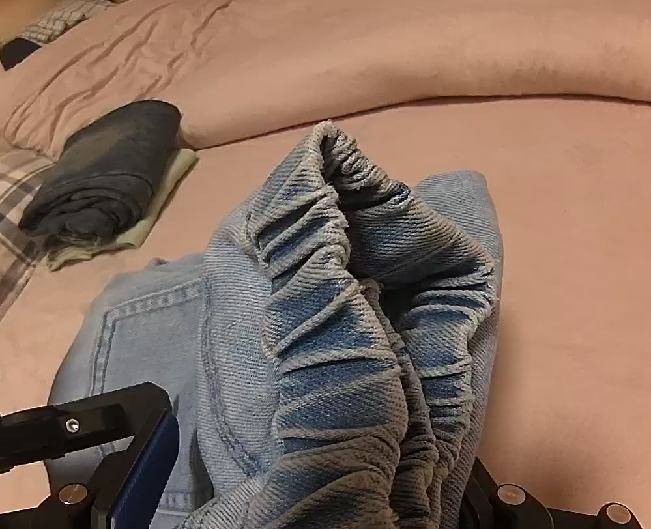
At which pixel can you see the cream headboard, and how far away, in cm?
Cream headboard not found.
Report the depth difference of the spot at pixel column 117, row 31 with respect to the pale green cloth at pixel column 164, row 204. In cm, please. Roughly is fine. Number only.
24
